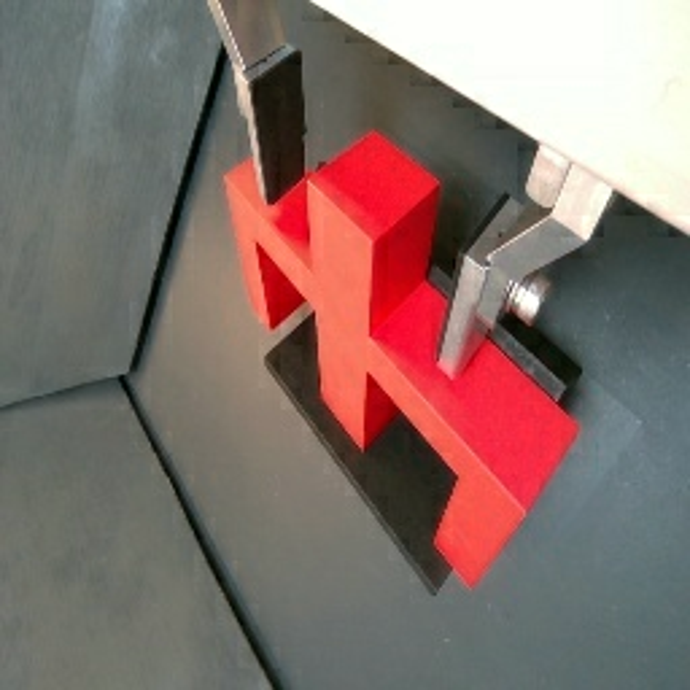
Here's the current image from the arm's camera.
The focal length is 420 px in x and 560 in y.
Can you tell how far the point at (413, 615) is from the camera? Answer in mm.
219 mm
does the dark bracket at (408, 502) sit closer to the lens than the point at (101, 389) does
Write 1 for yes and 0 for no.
1
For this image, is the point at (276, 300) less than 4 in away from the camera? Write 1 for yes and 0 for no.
0
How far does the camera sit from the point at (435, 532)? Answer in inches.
7 in
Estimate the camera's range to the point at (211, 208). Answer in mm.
304 mm
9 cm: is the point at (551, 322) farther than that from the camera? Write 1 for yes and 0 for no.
1
